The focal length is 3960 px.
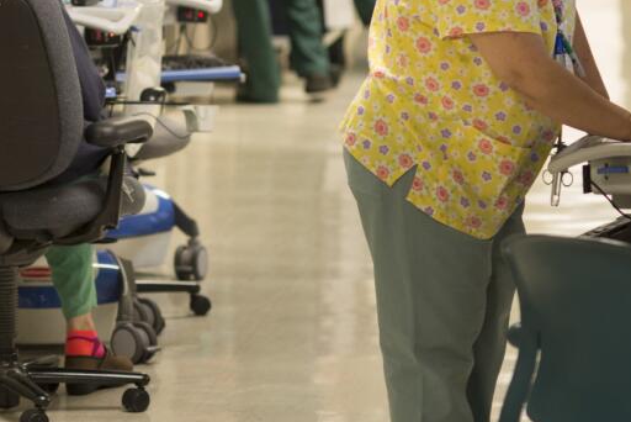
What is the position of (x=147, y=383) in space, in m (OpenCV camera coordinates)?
(-0.39, 0.40, 9.24)

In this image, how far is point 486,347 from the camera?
6975 mm

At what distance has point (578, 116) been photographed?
6374mm

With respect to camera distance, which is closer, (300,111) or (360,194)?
(360,194)

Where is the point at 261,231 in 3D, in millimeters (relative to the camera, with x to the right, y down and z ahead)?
(-177, 67, 13085)

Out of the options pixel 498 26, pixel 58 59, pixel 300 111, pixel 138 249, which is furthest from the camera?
pixel 300 111

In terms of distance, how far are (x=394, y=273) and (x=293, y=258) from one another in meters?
5.56

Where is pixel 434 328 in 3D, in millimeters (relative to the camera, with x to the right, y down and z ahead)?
(202, 200, 6741)

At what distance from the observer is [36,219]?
28.1ft

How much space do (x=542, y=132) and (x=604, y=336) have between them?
126 centimetres

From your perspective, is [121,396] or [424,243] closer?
[424,243]

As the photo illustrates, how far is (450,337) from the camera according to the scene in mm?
6753

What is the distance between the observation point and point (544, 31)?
6490 millimetres

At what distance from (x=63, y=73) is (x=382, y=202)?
1783mm

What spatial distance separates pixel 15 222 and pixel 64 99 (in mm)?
362

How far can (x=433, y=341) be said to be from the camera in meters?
6.75

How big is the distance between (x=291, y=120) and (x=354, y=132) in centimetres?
1067

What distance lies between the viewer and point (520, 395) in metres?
5.71

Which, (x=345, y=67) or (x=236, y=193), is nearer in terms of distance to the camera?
(x=236, y=193)

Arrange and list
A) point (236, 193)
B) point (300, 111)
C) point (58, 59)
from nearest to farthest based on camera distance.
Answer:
point (58, 59), point (236, 193), point (300, 111)

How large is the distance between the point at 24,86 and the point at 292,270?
12.2 feet

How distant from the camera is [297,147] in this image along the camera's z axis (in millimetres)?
16027

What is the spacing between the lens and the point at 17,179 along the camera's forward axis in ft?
27.8
